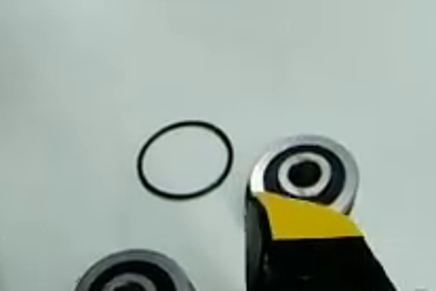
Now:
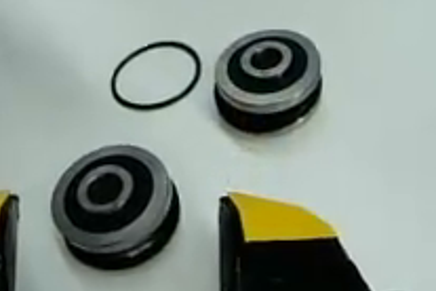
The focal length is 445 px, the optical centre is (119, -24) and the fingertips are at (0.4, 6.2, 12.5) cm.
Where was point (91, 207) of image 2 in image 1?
out of view
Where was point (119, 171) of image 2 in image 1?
[142, 281]
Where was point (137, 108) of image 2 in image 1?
[163, 195]
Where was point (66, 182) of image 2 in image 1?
[87, 282]
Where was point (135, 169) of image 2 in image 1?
[158, 278]
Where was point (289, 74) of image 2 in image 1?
[324, 192]
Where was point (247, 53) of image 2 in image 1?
[285, 166]
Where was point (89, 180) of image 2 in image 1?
[112, 286]
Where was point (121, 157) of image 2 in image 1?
[143, 263]
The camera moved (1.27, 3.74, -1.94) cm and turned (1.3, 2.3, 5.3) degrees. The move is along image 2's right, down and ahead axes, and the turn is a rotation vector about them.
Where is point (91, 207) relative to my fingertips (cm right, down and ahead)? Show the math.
Same point in image 1: out of view, so can't triangulate
Depth ≈ 13.1 cm
Right of the camera ≈ -0.9 cm
Down from the camera ≈ 7.5 cm
Offset = (right, down, depth) − fingertips = (-0.9, 7.5, 13.1) − (0.4, 6.2, 12.5) = (-1.3, 1.3, 0.6) cm
Between the fingers? maybe
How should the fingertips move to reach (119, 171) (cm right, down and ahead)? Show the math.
Same point in image 1: (142, 281)
Lens distortion: too large to triangulate
Depth ≈ 14.1 cm
Right of the camera ≈ 0.0 cm
Down from the camera ≈ 6.6 cm
Offset = (right, down, depth) − fingertips = (0.0, 6.6, 14.1) − (0.4, 6.2, 12.5) = (-0.4, 0.4, 1.6) cm
Between the fingers? no
